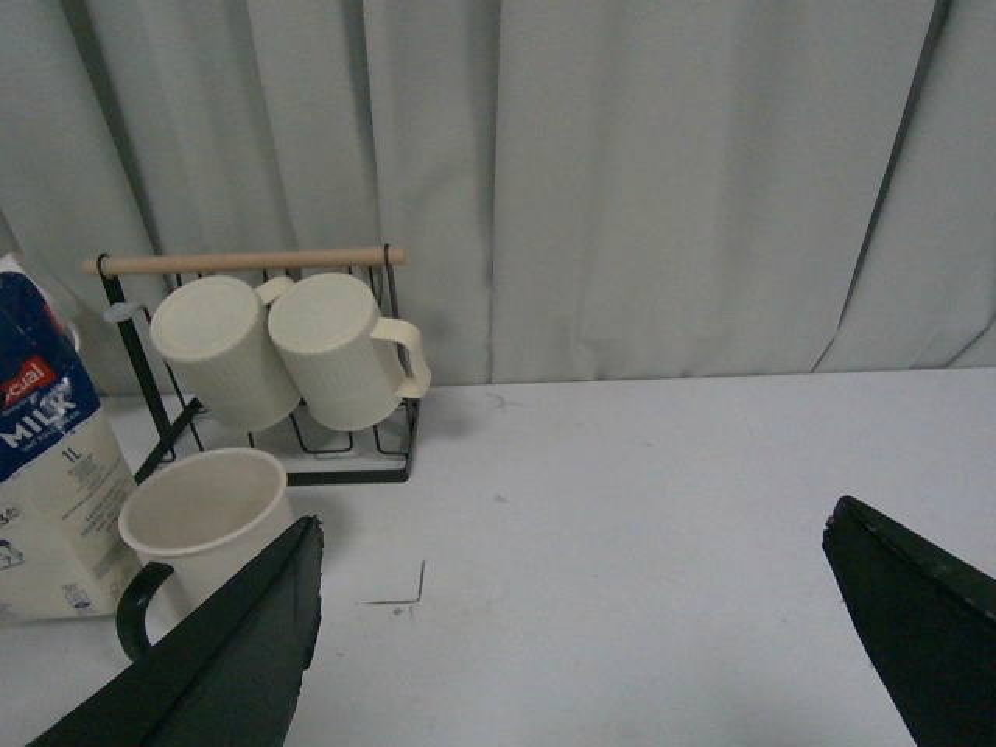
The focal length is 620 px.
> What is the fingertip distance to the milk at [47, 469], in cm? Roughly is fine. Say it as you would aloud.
Thirty-four centimetres.
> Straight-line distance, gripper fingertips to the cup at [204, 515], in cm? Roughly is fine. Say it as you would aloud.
Thirty-eight centimetres.
